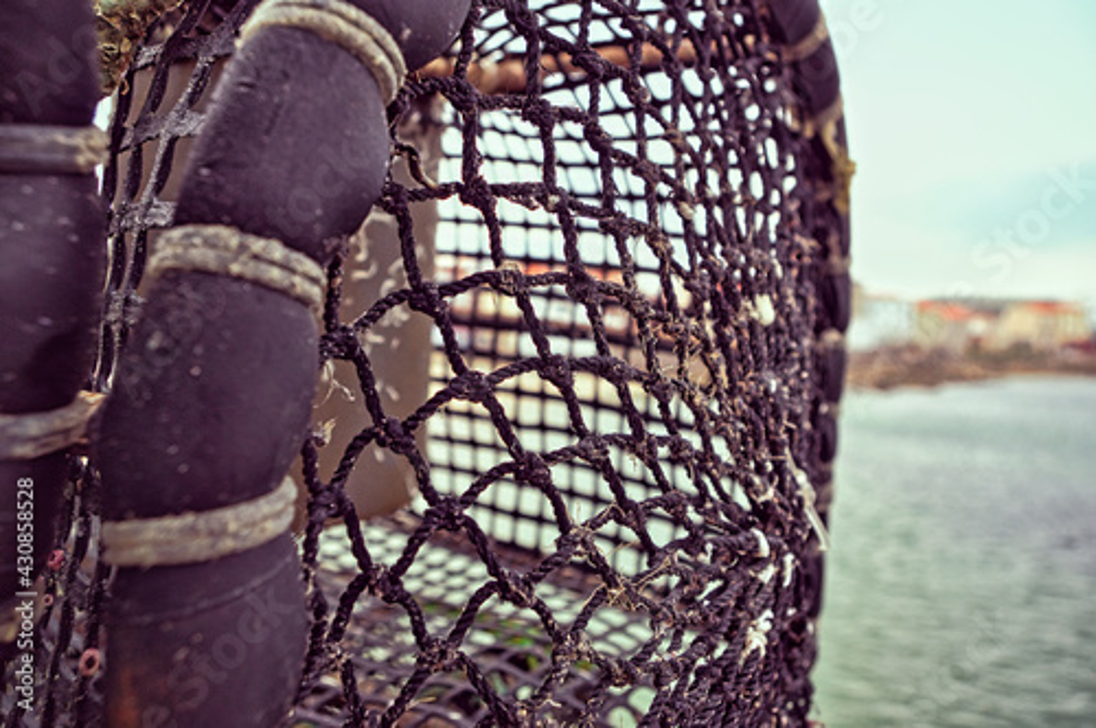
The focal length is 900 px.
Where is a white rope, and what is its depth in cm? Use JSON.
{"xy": [200, 531], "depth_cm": 24.2}
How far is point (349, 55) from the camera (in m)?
0.265
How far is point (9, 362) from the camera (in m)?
0.254
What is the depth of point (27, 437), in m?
0.260
